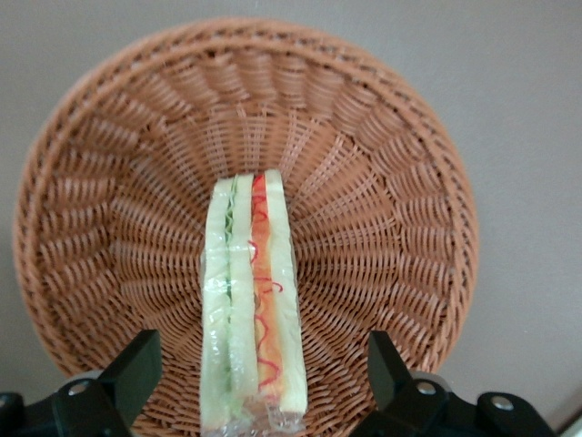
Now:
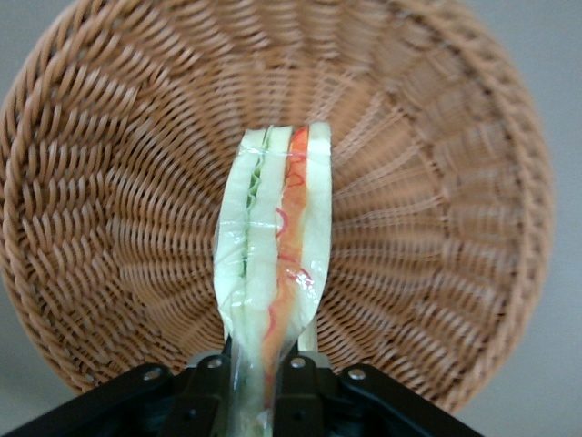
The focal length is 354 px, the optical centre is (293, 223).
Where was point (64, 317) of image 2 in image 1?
[73, 328]
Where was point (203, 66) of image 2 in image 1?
[195, 113]
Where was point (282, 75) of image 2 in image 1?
[260, 121]
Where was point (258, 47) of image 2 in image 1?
[241, 99]
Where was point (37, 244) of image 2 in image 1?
[52, 265]
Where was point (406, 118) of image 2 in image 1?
[364, 156]
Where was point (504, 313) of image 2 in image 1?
[445, 315]
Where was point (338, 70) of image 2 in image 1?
[306, 117]
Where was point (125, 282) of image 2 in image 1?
[125, 297]
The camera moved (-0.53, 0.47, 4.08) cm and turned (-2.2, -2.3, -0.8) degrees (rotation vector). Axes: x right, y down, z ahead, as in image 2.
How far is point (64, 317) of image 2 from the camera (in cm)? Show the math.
In image 1: (73, 328)
Lens distortion: small
With the camera's turn undone = (73, 328) rotated by (2.2, 2.3, 0.8) degrees = (93, 308)
Disparity in x = 93 - 64 = 29 px
Pixels from centre = 93 - 293 = -200 px
Depth = (focal length * move right - pixels from centre * move ahead) / disparity = (354 * (-0.53) - (-200) * 4.08) / 29 = (-187.62 - (-816)) / 29 = 628.38 / 29 = 21.7 cm
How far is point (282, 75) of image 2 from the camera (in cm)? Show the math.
In image 1: (260, 121)
Lens distortion: small
With the camera's turn undone = (260, 121) rotated by (2.2, 2.3, 0.8) degrees = (276, 106)
Disparity in y = 106 - 75 = 31 px
Pixels from centre = 106 - 223 = -117 px
Depth = (focal length * move down - pixels from centre * move ahead) / disparity = (354 * 0.47 - (-117) * 4.08) / 31 = (166.38 - (-477.36)) / 31 = 643.74 / 31 = 20.8 cm
